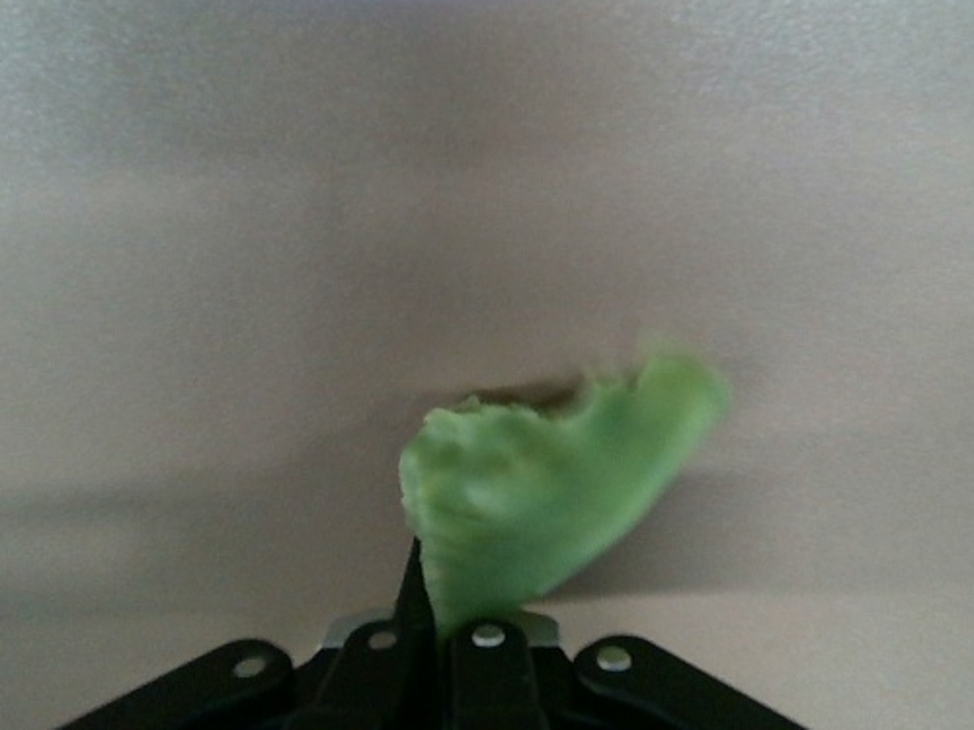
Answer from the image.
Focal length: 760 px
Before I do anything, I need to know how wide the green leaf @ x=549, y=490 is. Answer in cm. About 3.2 centimeters
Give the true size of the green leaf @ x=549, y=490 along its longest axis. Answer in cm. About 6.0 centimeters
